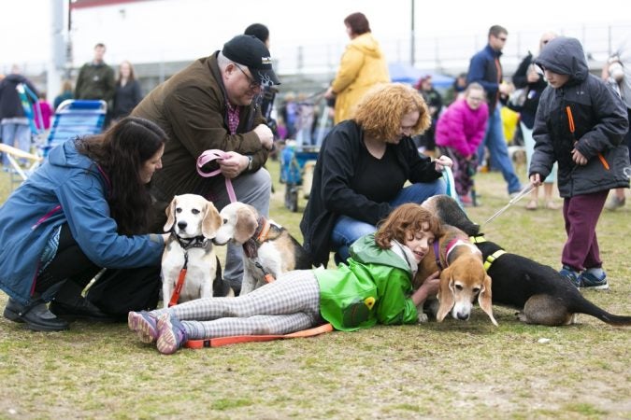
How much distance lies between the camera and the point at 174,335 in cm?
440

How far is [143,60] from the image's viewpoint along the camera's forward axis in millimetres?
52000

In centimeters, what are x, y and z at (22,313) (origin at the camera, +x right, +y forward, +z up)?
(-158, 492, -56)

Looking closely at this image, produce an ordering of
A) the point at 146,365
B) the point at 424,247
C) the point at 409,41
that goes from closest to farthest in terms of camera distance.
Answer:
1. the point at 146,365
2. the point at 424,247
3. the point at 409,41

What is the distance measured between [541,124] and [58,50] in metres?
22.0

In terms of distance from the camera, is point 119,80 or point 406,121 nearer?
point 406,121

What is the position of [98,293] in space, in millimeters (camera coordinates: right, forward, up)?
(-1238, 5199, -478)

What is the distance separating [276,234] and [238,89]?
0.94m

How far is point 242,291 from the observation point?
18.1 ft

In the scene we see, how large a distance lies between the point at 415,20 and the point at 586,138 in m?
34.8

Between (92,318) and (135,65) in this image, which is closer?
(92,318)

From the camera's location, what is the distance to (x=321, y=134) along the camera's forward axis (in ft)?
55.0

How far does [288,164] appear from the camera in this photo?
11258 mm

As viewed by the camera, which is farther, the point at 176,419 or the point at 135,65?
the point at 135,65

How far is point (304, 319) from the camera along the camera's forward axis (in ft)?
16.1

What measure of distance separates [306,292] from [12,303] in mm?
1608

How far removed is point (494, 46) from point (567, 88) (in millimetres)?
6577

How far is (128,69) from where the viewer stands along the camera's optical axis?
15297 mm

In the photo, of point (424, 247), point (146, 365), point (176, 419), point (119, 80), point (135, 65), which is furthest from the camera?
point (135, 65)

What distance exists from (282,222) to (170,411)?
6.47 metres

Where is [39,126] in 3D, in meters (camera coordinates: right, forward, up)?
(-5.14, 16.97, 1.56)

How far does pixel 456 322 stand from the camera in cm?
523

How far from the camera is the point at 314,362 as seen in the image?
14.1 feet
